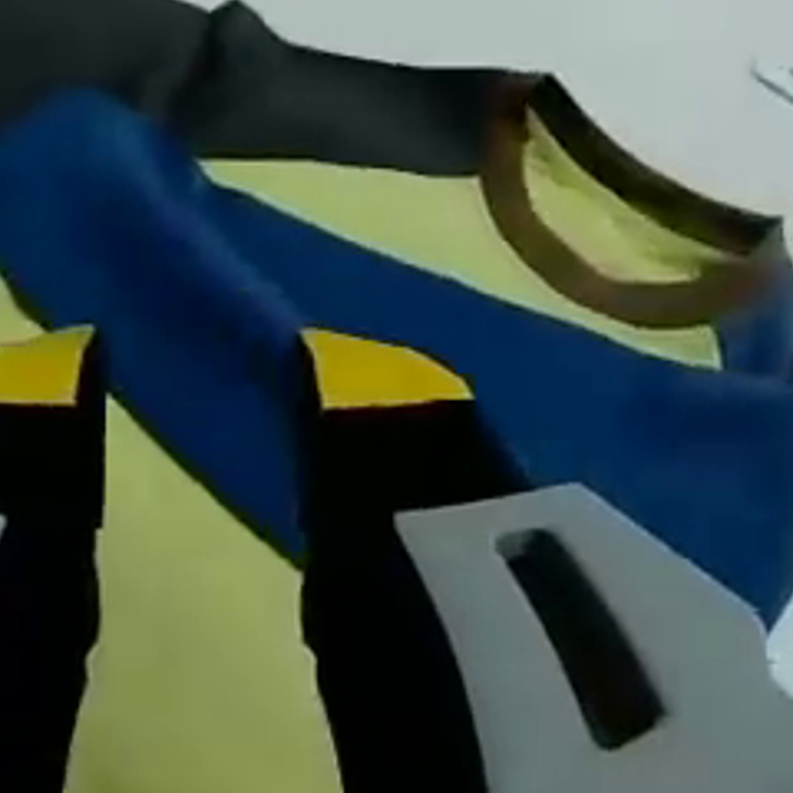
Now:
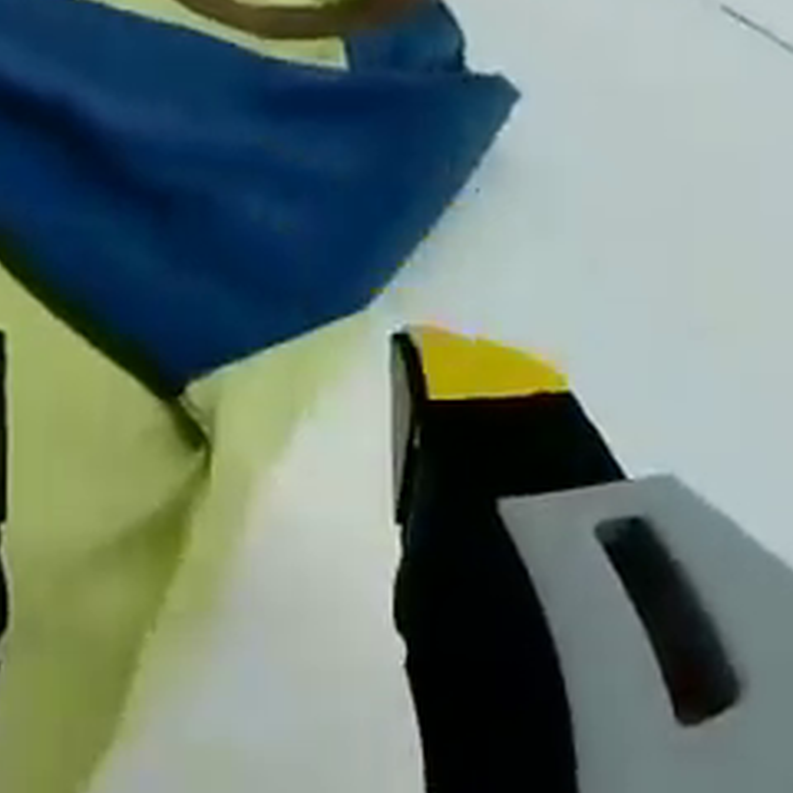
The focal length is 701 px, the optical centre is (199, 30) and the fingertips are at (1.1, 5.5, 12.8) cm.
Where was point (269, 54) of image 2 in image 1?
[640, 350]
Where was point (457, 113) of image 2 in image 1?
out of view
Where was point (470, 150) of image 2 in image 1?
out of view
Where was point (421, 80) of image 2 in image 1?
out of view
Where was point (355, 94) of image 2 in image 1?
[740, 410]
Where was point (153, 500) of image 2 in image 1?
out of view
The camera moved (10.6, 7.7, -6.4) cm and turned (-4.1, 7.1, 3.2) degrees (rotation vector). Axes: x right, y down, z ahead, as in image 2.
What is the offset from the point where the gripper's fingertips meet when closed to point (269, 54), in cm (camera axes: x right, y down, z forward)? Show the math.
In image 1: (640, 350)
Lens distortion: too large to triangulate
Estimated depth ≈ 27.0 cm
Right of the camera = (x − centre x) × depth / focal length = (269 − 199) × 27.0 / 701 = 2.7 cm
Down from the camera = (y − centre y) × depth / focal length = (54 − 30) × 27.0 / 701 = 0.9 cm
From the fingertips = (right, down, depth) − fingertips = (2.7, 0.9, 27.0) − (1.1, 5.5, 12.8) = (1.6, -4.6, 14.2) cm
Would the fingertips close on that exact spot? no
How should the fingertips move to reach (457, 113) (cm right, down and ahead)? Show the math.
In image 1: out of view, so can't triangulate
Estimated depth ≈ 23.0 cm
Right of the camera ≈ 8.9 cm
Down from the camera ≈ 2.9 cm
From the fingertips = (right, down, depth) − fingertips = (8.9, 2.9, 23.0) − (1.1, 5.5, 12.8) = (7.8, -2.6, 10.2) cm
Would the fingertips close on that exact spot? no
